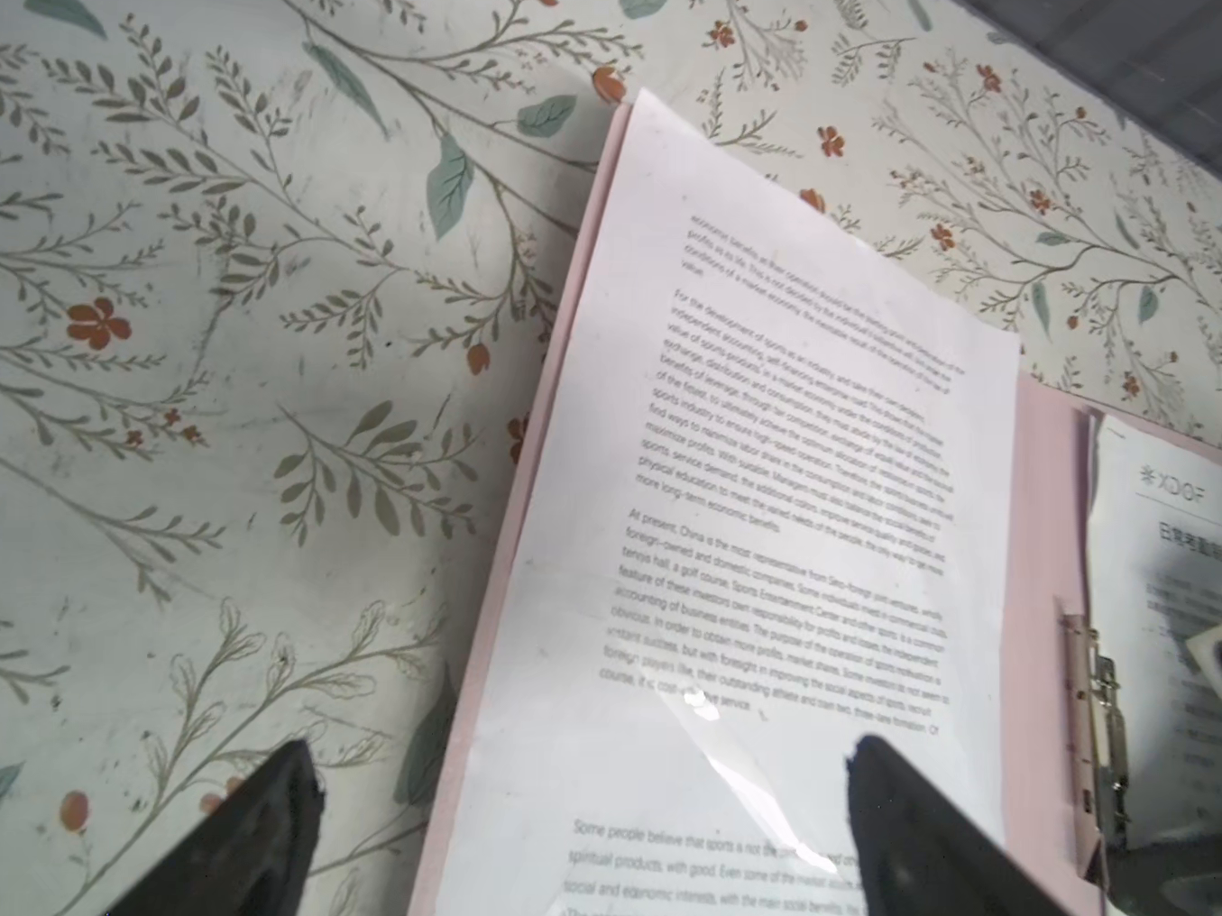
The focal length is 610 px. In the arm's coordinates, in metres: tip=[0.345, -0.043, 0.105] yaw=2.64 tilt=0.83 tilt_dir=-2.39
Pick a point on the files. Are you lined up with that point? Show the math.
Files: at (772, 465)
Spot straight below the gripper: (477, 715)
Offset right in the picture ~ 0.106 m
Offset up in the picture ~ 0.075 m
Picture right, in the arm's axes = (cos(yaw), sin(yaw)) = (cos(2.64), sin(2.64)) = (-0.877, 0.481)
Picture up, in the arm's axes = (-sin(yaw), cos(yaw)) = (-0.481, -0.877)
Move = offset right * picture right + offset up * picture up = 0.106 * (-0.877, 0.481) + 0.075 * (-0.481, -0.877) = (-0.129, -0.015) m
Target = tip + move = (0.345, -0.043) + (-0.129, -0.015) = (0.216, -0.058) m
Length of the move = sqrt((-0.129)**2 + (-0.015)**2) = 0.130 m
Lined up (within 0.02 m)? 0.130 >= 0.02, so no
